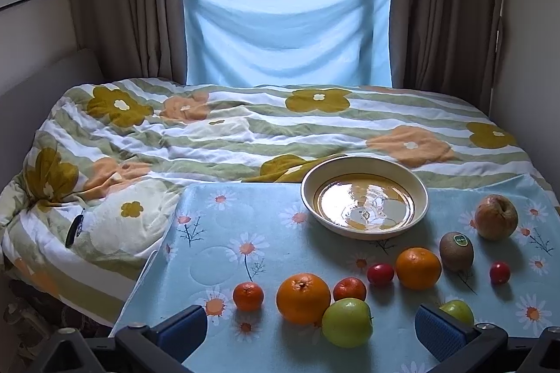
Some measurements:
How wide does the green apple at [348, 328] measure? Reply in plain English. To fit around the green apple at [348, 328], the fingers should spread 0.051 metres.
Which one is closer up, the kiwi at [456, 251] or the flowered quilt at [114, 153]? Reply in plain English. Of the kiwi at [456, 251] and the flowered quilt at [114, 153], the shallower in depth is the kiwi.
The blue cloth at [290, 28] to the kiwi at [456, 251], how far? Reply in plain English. A straight line from the blue cloth at [290, 28] to the kiwi at [456, 251] would be 1.539 metres long.
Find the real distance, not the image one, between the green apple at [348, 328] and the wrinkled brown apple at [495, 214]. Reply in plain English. The distance separating the green apple at [348, 328] and the wrinkled brown apple at [495, 214] is roughly 0.278 metres.
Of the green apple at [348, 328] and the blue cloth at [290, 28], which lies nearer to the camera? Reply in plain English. Out of the green apple at [348, 328] and the blue cloth at [290, 28], closest to the camera is the green apple.
